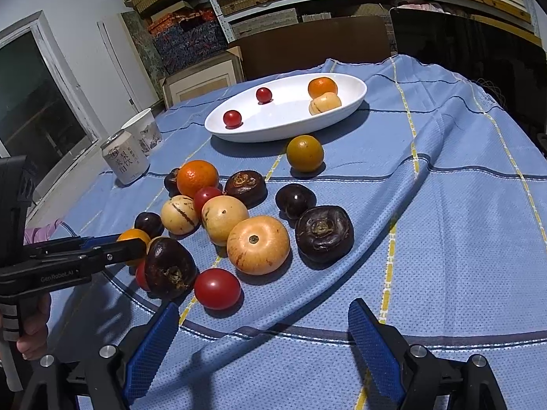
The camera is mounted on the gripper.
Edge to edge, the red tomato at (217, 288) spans 3.0 centimeters.
